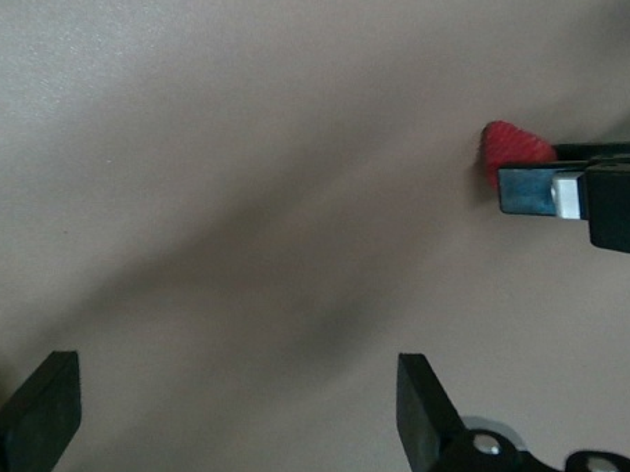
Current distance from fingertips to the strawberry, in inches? 6.2 in
